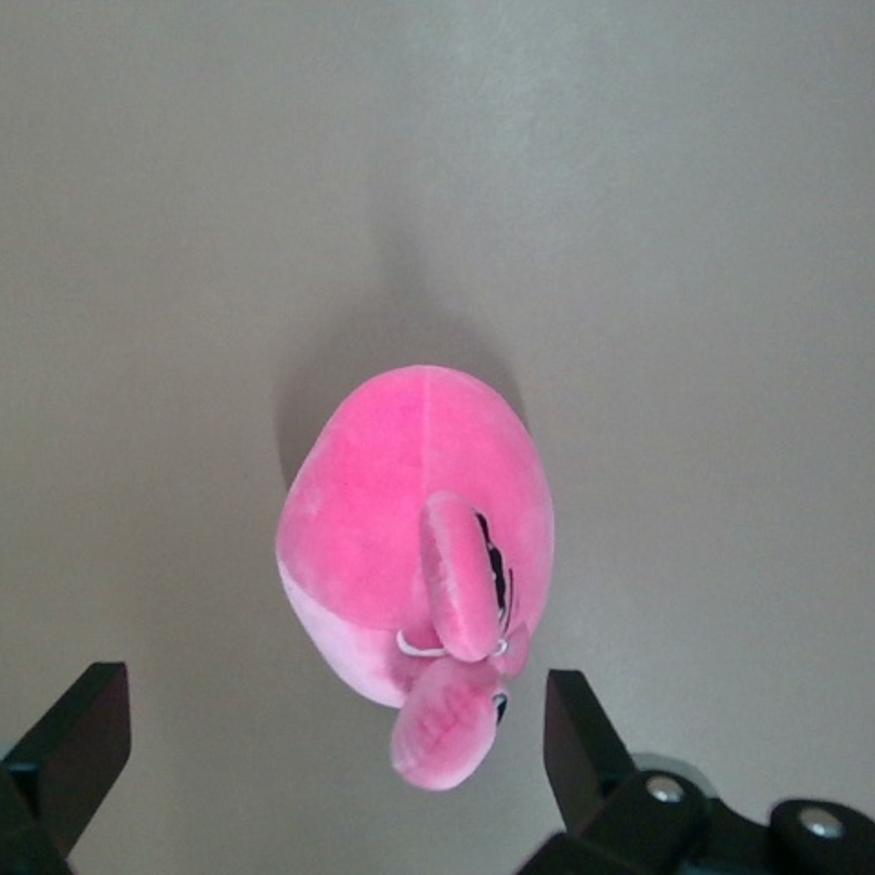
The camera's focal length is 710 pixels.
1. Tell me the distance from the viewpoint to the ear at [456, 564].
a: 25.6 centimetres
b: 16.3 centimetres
a
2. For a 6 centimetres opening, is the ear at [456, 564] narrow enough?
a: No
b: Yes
b
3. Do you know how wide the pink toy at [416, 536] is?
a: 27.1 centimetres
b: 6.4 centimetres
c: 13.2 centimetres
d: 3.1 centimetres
c
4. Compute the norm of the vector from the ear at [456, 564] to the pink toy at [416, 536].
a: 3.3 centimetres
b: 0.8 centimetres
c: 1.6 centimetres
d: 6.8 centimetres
a
